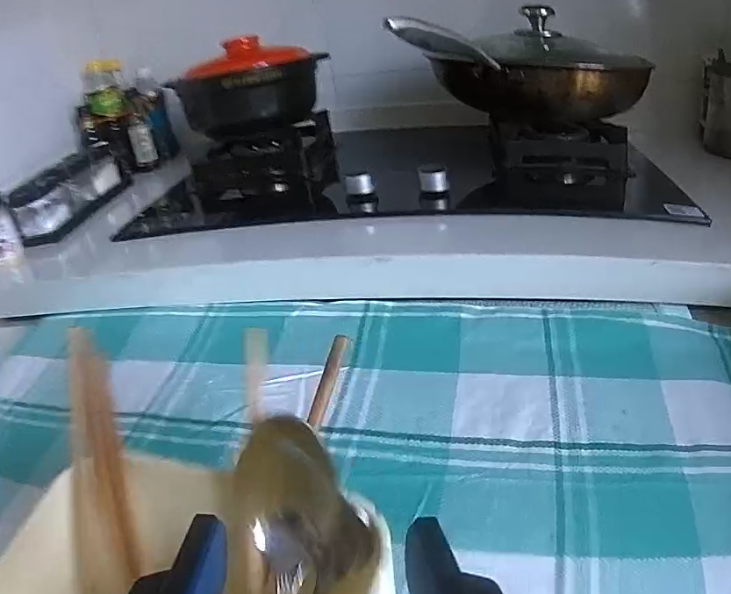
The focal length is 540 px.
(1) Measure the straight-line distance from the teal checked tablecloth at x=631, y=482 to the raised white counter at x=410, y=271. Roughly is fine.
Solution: 28 cm
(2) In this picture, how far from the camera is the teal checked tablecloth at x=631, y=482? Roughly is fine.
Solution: 32 cm
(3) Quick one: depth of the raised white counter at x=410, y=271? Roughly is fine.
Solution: 52 cm
